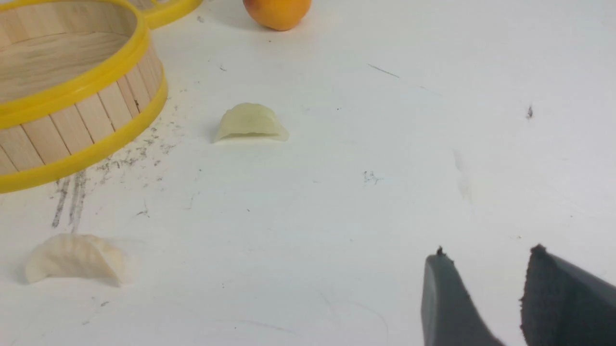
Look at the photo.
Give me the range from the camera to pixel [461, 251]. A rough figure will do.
Around 0.27 m

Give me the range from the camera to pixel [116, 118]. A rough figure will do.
Around 0.35 m

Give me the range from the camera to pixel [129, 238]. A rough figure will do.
Around 0.29 m

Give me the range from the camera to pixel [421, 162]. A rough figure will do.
Around 0.33 m

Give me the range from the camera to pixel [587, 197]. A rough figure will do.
Around 0.29 m

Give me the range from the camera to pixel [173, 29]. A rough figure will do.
Around 0.52 m

